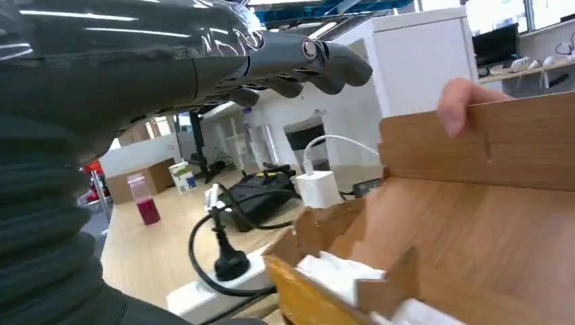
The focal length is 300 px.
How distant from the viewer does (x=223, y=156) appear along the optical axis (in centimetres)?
137.6

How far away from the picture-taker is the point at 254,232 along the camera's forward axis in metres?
0.487

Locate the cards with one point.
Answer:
(336, 273)

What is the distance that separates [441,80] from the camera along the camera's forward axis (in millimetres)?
405

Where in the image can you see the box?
(474, 231)

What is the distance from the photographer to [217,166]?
137.1 cm

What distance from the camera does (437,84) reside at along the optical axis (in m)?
0.401

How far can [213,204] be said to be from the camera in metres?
0.319
